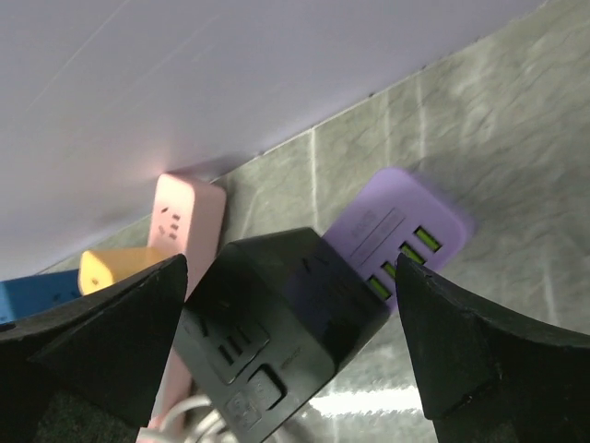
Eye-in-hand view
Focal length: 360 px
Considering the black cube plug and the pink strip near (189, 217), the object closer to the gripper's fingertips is the black cube plug.
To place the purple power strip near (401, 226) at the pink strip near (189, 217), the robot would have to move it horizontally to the left in the image.
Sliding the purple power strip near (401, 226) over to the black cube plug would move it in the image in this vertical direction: down.
